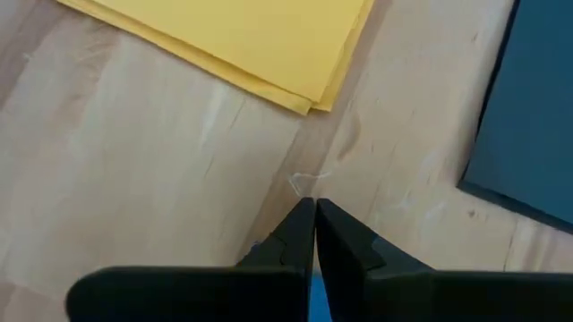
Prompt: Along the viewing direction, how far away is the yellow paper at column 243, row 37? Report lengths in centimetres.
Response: 10.3

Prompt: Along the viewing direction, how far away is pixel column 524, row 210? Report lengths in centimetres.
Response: 11.4

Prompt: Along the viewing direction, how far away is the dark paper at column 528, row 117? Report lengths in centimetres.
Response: 11.4

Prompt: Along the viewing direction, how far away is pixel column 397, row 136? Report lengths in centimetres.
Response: 10.9

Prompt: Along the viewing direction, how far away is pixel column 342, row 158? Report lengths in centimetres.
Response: 10.7

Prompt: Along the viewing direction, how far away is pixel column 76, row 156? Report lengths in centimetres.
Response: 9.9

